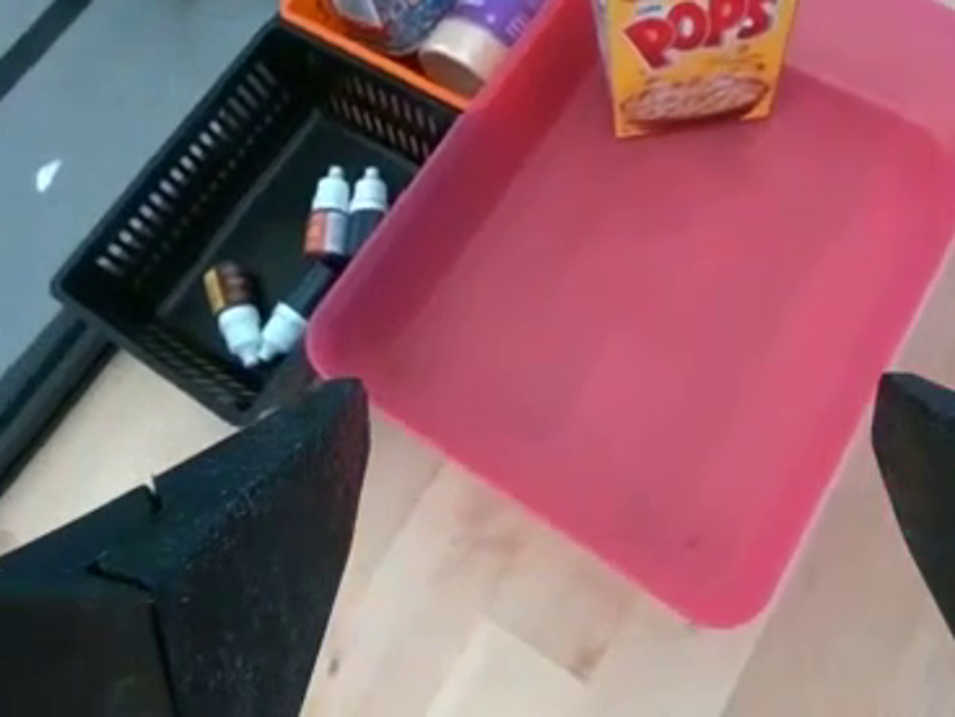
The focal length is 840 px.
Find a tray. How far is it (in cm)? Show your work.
Pixel: (660, 302)
Endpoints: (492, 86), (890, 354)
Size in the image = √((890 − 492)² + (354 − 86)²) = 480 px
True size ≈ 19.4 cm
Distance from the camera = focal length × true size ÷ size in the image = 840 × 19.4 ÷ 480 = 33.9 cm
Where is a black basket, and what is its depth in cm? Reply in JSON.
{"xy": [258, 224], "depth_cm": 40.0}
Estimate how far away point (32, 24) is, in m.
1.559
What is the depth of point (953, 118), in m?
0.373
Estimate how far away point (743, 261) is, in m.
0.371
